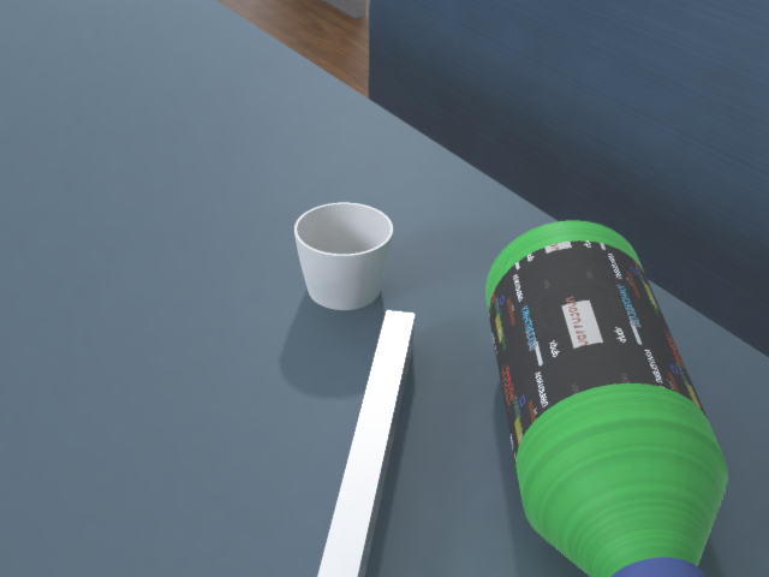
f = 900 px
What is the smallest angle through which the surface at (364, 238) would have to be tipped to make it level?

Roughly 81°.

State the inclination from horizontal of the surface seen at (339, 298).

Roughly 79°.

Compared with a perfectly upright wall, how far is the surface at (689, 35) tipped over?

Roughly 0°.

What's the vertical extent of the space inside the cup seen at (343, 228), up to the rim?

Roughly 2.7 centimetres.

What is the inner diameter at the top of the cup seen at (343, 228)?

Roughly 4.3 centimetres.

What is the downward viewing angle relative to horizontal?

Roughly 36°.

